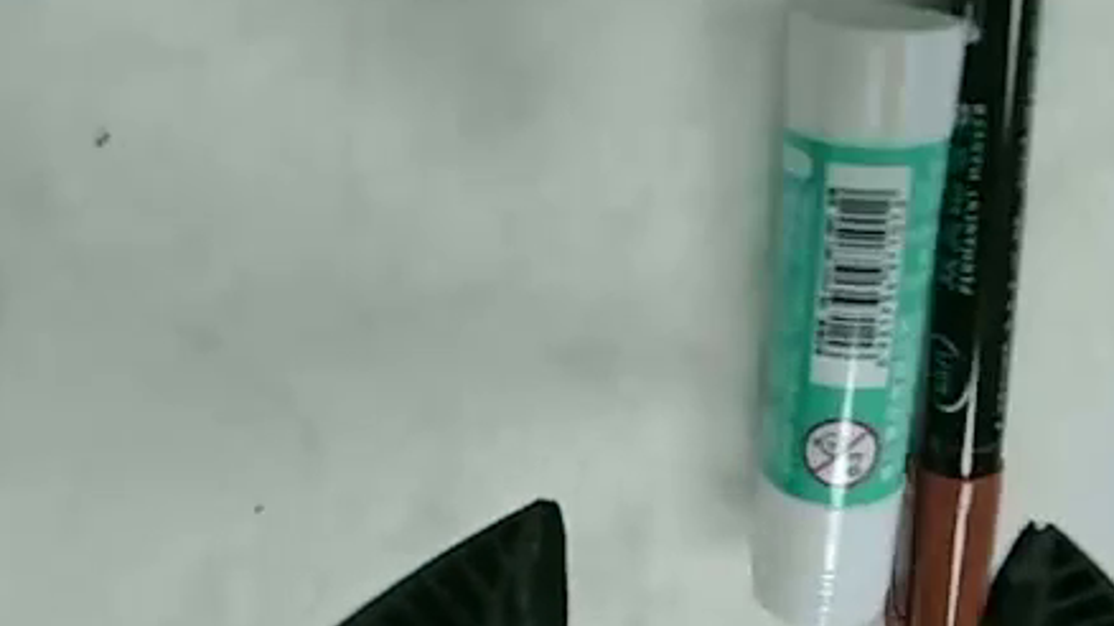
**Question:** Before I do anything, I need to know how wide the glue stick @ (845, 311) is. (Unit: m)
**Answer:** 0.023 meters.

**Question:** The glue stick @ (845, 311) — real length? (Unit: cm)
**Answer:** 9.2 centimeters.

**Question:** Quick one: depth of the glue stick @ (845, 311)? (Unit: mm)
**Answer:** 161 millimeters.

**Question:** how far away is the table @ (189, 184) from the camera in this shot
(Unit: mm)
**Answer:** 166 millimeters.

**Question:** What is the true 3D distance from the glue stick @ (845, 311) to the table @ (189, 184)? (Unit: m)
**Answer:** 0.096 meters.

